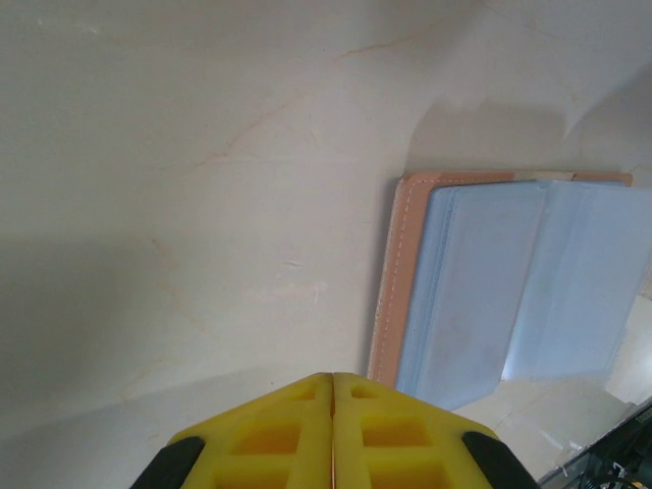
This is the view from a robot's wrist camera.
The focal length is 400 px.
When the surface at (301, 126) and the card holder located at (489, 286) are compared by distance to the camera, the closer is the surface at (301, 126).
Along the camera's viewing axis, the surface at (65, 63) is 7.2 cm out.
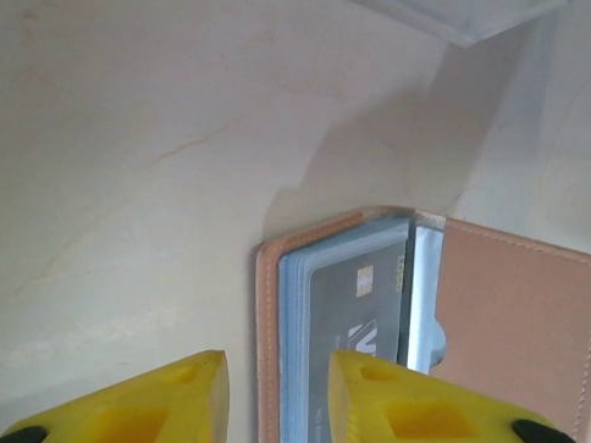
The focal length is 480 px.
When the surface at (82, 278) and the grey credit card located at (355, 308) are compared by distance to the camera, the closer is the surface at (82, 278).
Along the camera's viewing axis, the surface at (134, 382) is 7.7 cm out.
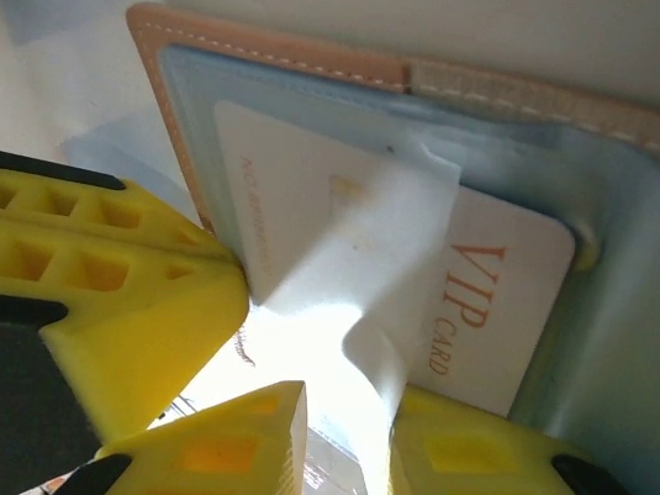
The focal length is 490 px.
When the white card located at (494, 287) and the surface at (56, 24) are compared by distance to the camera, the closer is the white card located at (494, 287).
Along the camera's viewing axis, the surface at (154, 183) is 13.3 cm out.
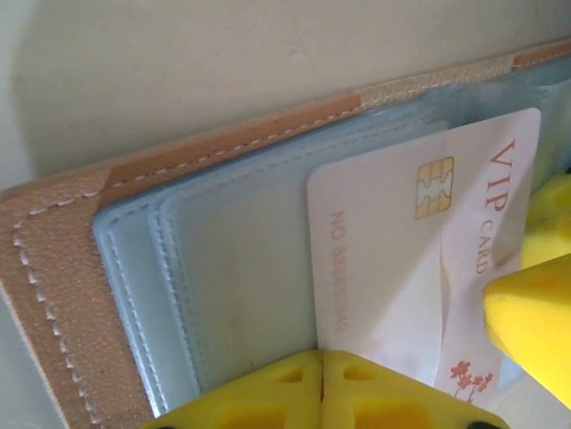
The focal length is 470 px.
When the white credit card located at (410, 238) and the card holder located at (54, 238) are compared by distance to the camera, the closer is the card holder.
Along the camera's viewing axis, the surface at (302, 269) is 8.3 cm out.
